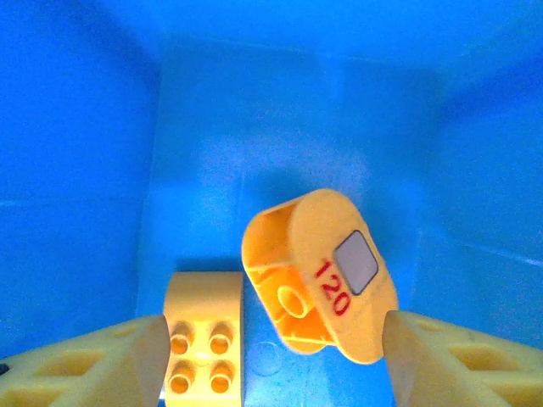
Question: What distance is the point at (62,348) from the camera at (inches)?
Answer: 2.8

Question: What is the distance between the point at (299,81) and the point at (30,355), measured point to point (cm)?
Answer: 13.1

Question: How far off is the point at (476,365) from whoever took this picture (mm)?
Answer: 72

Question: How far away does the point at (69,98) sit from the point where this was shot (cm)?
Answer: 8.8

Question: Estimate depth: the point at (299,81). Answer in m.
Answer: 0.146

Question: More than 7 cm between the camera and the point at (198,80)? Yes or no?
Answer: yes

